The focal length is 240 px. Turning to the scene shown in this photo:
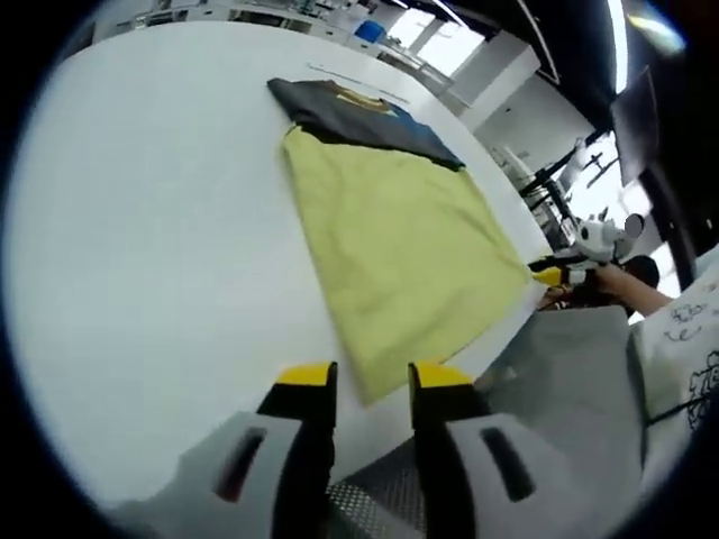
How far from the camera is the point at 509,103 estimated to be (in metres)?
3.547

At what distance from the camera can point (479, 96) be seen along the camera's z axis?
10.058 ft

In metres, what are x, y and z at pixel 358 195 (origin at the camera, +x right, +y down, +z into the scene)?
(-0.010, -0.060, 0.204)

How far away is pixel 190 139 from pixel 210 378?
0.618ft

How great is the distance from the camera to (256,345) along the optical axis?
109 mm

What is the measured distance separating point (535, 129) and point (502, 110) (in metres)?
0.852

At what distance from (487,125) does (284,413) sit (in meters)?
5.741

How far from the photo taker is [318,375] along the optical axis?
95 mm

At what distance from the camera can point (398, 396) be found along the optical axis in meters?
0.135

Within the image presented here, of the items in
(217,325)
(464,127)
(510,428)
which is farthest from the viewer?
(464,127)

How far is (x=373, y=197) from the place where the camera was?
215 millimetres

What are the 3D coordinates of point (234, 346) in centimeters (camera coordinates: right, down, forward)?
(-7.0, 4.2, 10.2)

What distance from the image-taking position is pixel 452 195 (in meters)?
0.316

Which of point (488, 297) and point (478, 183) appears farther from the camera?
point (478, 183)

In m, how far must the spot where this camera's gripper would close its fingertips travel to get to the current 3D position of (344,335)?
0.021

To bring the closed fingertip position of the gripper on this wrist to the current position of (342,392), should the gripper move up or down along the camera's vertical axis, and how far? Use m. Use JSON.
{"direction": "down", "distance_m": 0.022}

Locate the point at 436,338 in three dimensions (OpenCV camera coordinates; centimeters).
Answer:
(5.3, 5.9, 17.6)

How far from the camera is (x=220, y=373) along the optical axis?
9.2 cm

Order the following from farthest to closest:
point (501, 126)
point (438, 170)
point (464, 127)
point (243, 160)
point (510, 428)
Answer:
point (501, 126), point (464, 127), point (438, 170), point (243, 160), point (510, 428)

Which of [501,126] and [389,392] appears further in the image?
[501,126]

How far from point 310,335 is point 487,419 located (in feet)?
0.331

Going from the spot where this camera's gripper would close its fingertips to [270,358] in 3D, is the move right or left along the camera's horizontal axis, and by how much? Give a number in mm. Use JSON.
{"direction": "left", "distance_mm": 50}

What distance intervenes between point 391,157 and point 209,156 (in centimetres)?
21.1

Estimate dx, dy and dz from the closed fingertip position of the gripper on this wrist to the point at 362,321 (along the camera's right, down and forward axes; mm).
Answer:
(-2, -14, 24)

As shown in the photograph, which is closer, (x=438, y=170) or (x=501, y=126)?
(x=438, y=170)

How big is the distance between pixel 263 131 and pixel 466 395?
0.255 m

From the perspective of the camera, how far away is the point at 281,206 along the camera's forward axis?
0.524ft
